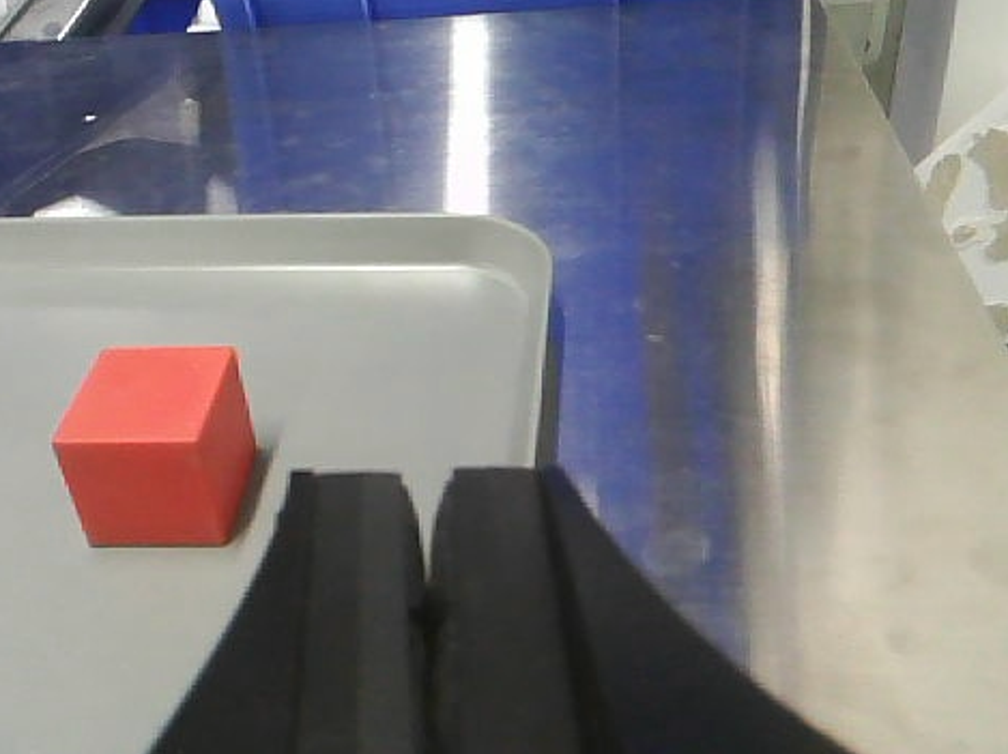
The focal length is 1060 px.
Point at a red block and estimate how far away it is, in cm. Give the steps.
Pixel: (157, 447)
Endpoints: (154, 346), (154, 546)
Apparent span = 546 - 346 = 200 px
Real span ~ 4.9 cm
Distance = focal length * real span / apparent span = 1060 * 4.9 / 200 = 26.0 cm
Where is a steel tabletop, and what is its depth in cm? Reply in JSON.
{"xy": [749, 250], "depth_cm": 35.7}
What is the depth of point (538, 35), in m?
0.540
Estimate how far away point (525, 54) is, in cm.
52.2
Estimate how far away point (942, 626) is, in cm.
22.9
